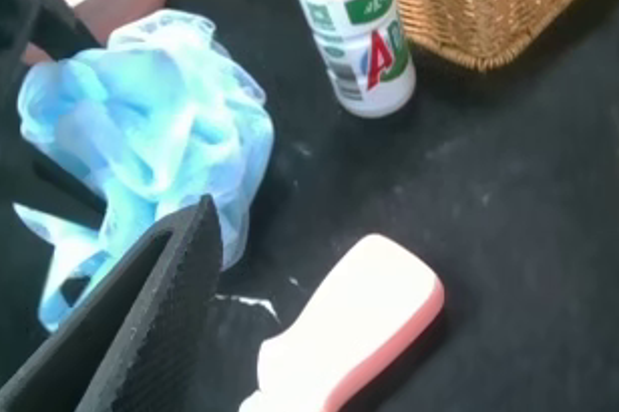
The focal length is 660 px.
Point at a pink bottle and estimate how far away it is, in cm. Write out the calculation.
Position in the image: (374, 308)
Edge pixels: (299, 318), (364, 383)
Size in the image = √((364 - 299)² + (383 - 318)²) = 92 px
Physical size ≈ 4.4 cm
Depth = focal length × physical size / size in the image = 660 × 4.4 / 92 = 31.6 cm
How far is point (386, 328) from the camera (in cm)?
30.3
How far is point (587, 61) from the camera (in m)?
0.390
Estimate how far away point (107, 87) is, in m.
0.330
